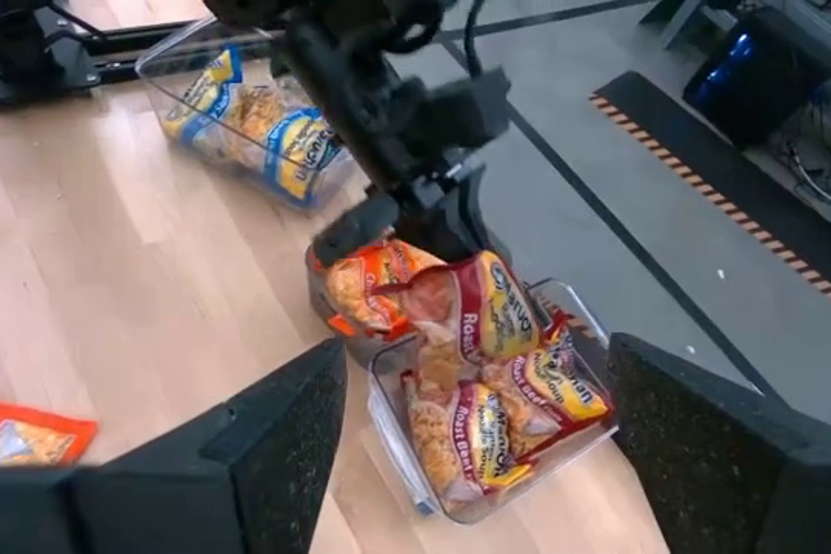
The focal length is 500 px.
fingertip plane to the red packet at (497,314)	22.7 centimeters
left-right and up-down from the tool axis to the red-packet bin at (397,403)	left: 4.1 centimeters, down: 21.4 centimeters
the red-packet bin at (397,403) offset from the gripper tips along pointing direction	28.8 centimeters
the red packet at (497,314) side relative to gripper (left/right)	right
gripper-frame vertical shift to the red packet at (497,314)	down: 9.6 centimeters
